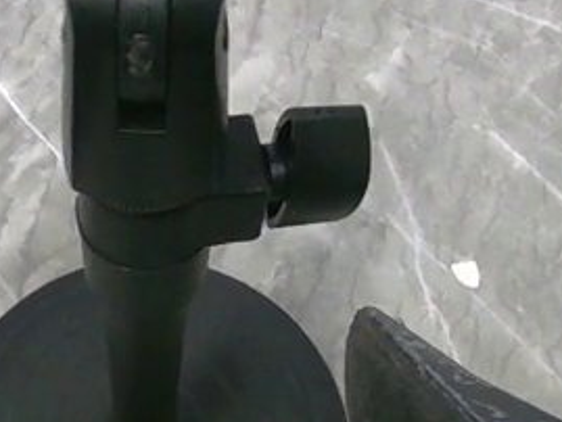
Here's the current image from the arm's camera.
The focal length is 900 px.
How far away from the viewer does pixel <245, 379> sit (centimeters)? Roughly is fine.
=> 26
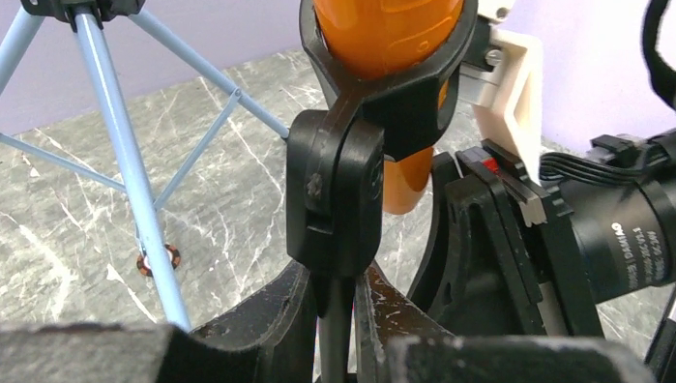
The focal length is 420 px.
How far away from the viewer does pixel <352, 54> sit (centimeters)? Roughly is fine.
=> 10
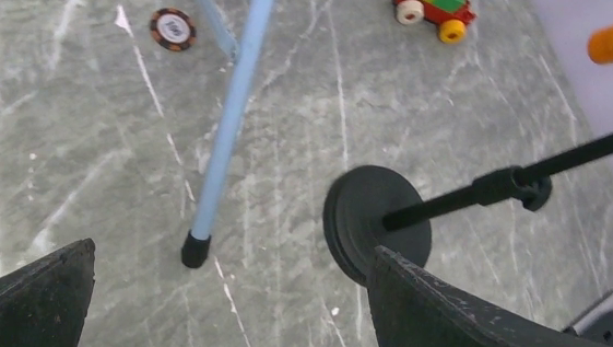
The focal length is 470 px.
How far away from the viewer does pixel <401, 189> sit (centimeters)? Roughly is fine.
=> 46
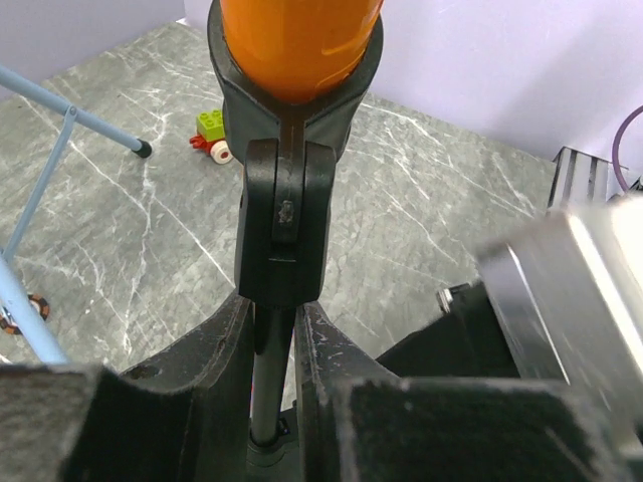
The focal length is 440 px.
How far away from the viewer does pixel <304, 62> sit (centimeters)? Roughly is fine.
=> 9
